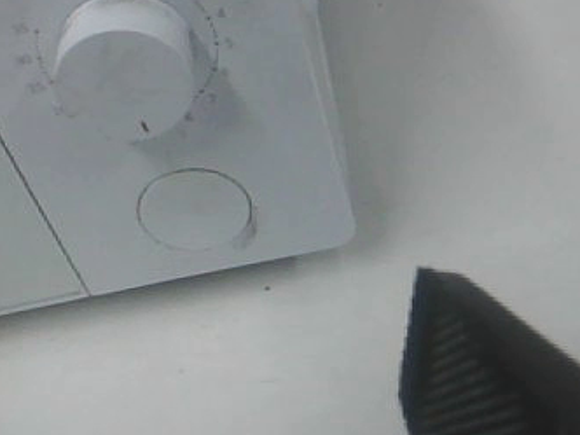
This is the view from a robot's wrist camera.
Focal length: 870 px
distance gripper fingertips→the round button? Roughly 6.1 in
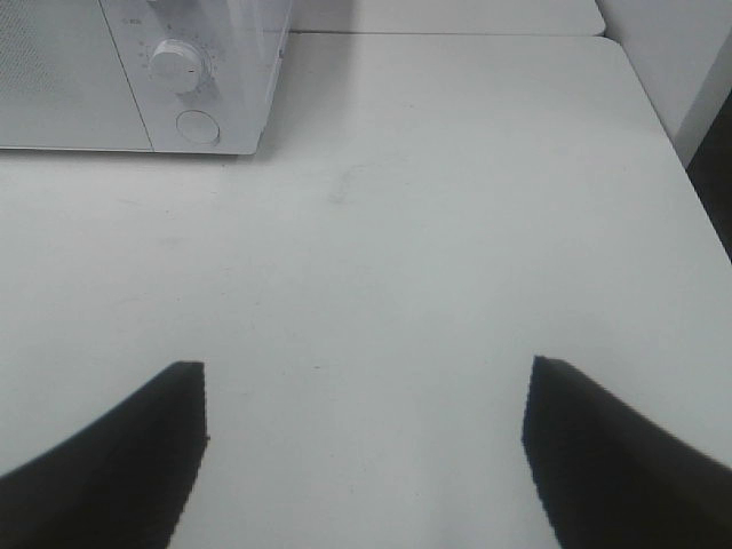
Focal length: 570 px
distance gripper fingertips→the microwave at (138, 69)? Roughly 16.5 in
